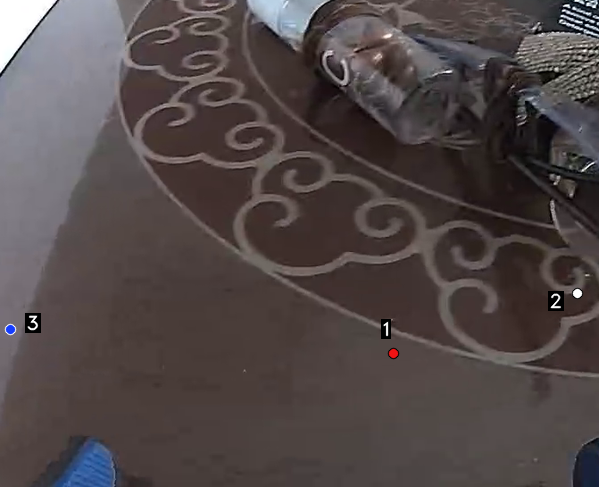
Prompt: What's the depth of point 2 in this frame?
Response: 14.4 cm

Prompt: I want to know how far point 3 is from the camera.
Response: 14.3 cm

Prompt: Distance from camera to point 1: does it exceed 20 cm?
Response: No

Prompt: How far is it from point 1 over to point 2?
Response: 5.9 cm

